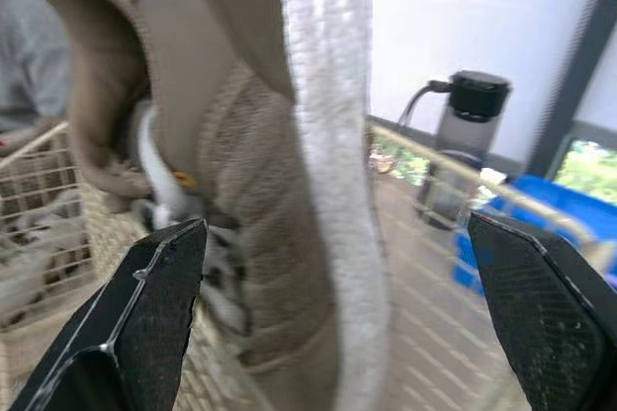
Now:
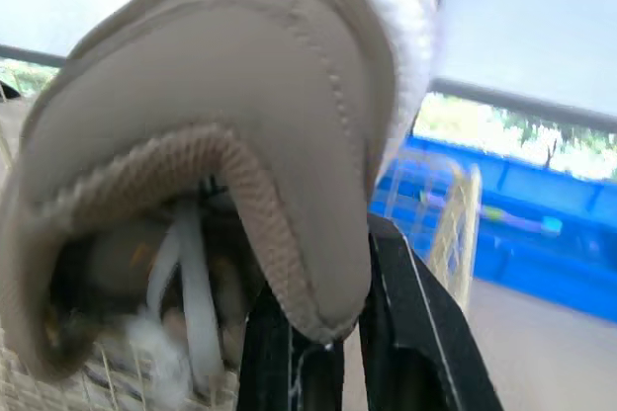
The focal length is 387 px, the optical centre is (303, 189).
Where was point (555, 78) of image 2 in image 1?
out of view
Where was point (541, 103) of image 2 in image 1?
out of view
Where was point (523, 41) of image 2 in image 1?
out of view
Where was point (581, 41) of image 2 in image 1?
out of view
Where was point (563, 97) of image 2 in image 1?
out of view
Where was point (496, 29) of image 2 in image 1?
out of view
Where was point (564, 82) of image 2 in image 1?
out of view
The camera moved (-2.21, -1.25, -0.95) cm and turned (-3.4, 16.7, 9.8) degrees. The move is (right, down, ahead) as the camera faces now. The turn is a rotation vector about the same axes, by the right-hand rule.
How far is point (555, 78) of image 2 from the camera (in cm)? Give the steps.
Match in image 1: out of view, so can't triangulate
Depth by eye ≈ 53.0 cm
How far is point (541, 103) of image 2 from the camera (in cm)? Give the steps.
Match in image 1: out of view, so can't triangulate
Depth by eye ≈ 54.9 cm
